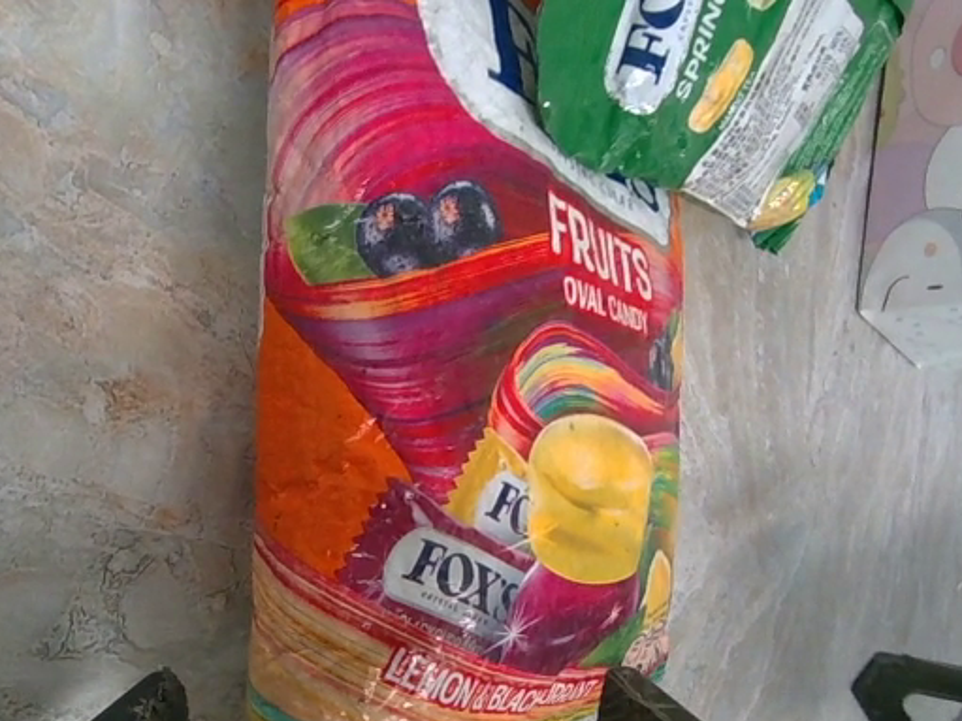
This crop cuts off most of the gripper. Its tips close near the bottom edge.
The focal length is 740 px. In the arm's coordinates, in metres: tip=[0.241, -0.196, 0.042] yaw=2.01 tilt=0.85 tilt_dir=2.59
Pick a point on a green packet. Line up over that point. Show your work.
Green packet: at (725, 102)
Going straight down, the gripper lands at: (354, 694)
Error right in the image ≈ 0.092 m
Error up in the image ≈ 0.100 m
Image right, in the arm's axes = (cos(yaw), sin(yaw)) = (cos(2.01), sin(2.01)) = (-0.425, 0.905)
Image up, in the arm's axes = (-sin(yaw), cos(yaw)) = (-0.905, -0.425)
Move = error right × image right + error up × image up = 0.092 × (-0.425, 0.905) + 0.100 × (-0.905, -0.425) = (-0.130, 0.041) m
Target = tip + move = (0.241, -0.196) + (-0.130, 0.041) = (0.111, -0.155) m
Distance to move = √((-0.130)² + 0.041²) = 0.136 m
Already lined up (within 0.02 m)? 0.136 ≥ 0.02, so no
